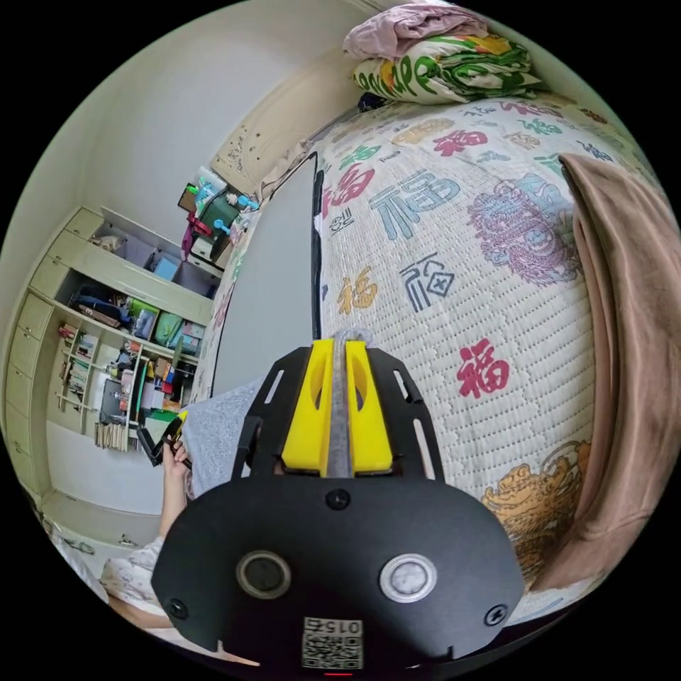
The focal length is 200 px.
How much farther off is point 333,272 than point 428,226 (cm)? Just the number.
12.9
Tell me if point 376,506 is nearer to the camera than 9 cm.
Yes
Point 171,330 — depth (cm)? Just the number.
259.2
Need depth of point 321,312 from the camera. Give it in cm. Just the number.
41.5
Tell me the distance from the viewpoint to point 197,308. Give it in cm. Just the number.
297.7
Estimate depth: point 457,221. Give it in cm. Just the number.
28.1
